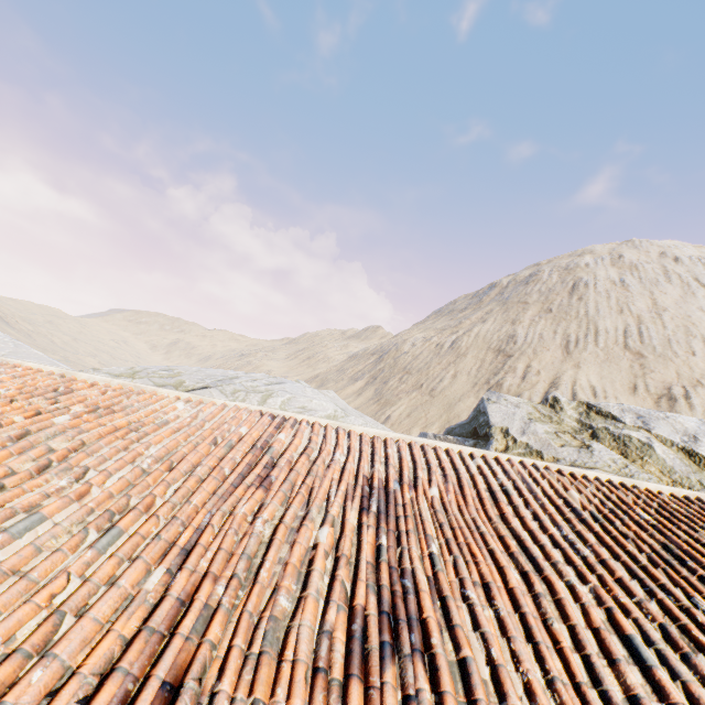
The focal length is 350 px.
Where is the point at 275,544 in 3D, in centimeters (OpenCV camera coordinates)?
(-60, 150, 275)

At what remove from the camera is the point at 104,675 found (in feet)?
5.77

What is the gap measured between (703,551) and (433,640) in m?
3.66

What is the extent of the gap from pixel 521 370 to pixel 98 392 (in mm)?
41284

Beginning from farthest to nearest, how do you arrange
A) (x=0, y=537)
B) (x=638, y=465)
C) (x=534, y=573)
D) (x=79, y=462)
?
(x=638, y=465) → (x=79, y=462) → (x=534, y=573) → (x=0, y=537)

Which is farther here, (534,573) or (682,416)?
(682,416)

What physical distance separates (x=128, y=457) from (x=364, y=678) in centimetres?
295

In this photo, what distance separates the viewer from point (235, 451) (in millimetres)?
4074

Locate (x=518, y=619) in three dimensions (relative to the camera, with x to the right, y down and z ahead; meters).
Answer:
(1.19, 1.92, 2.53)

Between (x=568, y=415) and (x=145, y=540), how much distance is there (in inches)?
625

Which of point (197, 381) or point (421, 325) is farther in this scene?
point (421, 325)

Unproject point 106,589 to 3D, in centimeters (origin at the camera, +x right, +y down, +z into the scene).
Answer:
(-154, 148, 220)

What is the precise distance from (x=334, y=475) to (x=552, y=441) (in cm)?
1143

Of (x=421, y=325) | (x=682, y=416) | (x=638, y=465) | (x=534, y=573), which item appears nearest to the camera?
(x=534, y=573)

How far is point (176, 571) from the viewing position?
2.42 meters

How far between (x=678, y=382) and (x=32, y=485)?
43547 mm

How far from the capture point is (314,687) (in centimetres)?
184

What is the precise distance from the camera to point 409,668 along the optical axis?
2.04 metres

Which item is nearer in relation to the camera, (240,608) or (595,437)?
(240,608)

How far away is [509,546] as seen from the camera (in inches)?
129

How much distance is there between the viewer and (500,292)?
7156 cm

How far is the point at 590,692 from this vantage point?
2.11m

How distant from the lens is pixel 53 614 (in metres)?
1.96
